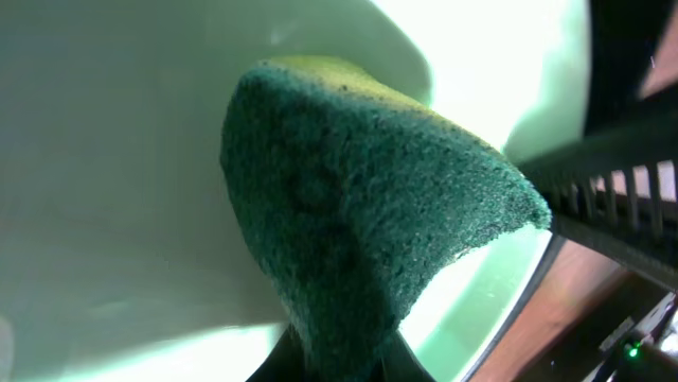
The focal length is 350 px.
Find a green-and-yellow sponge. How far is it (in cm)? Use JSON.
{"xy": [360, 202], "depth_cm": 6.1}
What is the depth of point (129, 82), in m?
0.06
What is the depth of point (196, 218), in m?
0.08
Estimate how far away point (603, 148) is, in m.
0.09
